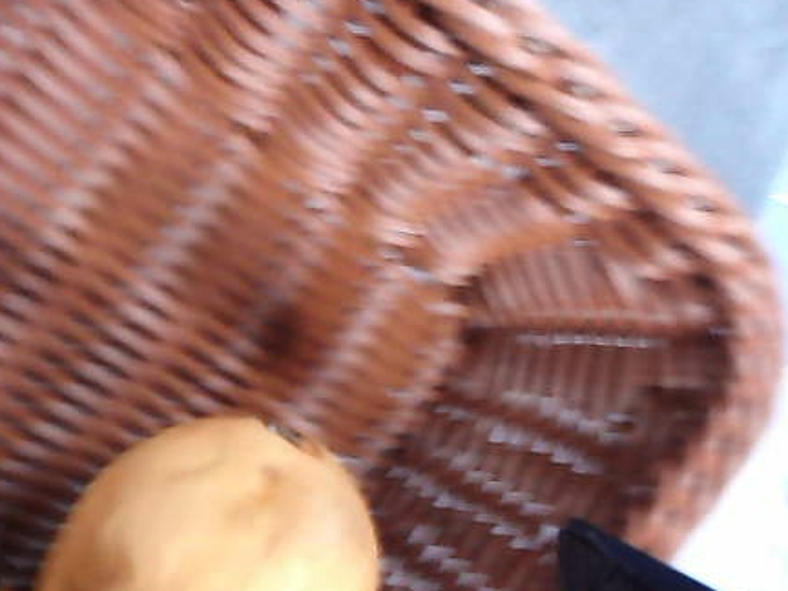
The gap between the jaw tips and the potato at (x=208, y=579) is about 2.2 cm.
